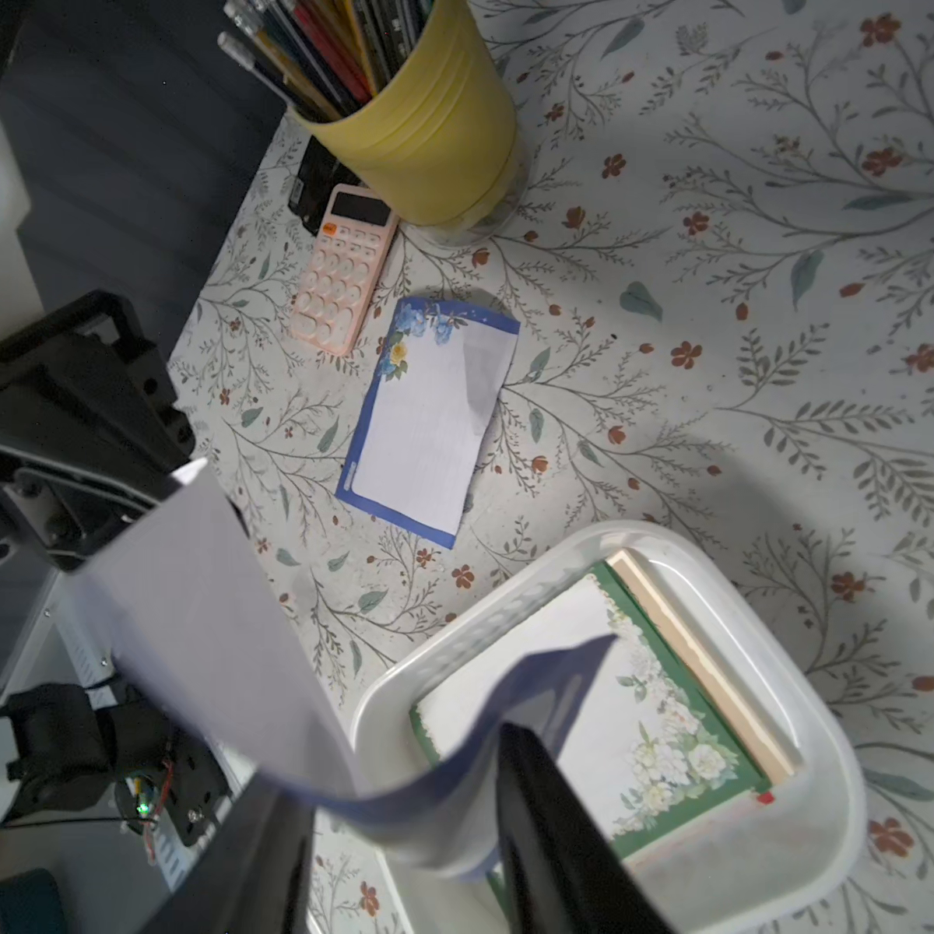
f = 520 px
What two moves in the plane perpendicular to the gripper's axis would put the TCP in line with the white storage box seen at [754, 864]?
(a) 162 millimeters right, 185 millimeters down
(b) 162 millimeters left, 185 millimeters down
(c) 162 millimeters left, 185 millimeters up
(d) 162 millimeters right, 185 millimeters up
a
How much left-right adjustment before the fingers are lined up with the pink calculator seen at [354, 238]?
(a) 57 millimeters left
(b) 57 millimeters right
a
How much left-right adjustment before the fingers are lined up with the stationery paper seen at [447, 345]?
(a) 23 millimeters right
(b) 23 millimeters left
a
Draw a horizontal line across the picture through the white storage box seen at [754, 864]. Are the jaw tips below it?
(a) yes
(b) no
b
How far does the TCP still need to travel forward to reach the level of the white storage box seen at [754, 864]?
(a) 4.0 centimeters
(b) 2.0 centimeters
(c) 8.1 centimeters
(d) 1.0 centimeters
c
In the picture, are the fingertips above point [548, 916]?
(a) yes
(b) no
a
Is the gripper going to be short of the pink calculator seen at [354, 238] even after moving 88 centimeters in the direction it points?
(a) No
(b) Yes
a
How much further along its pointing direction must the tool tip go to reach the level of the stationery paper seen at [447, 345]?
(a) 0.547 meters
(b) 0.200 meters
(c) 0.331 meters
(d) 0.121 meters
c
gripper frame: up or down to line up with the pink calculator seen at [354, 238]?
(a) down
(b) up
b
